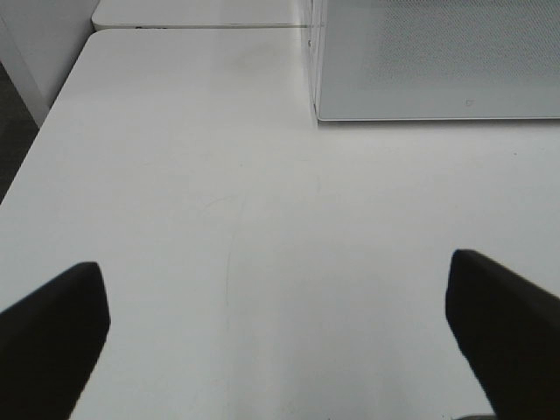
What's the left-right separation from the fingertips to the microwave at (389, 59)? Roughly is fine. About 0.13 m right.
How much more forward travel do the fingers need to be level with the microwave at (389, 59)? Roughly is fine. Something like 0.39 m.
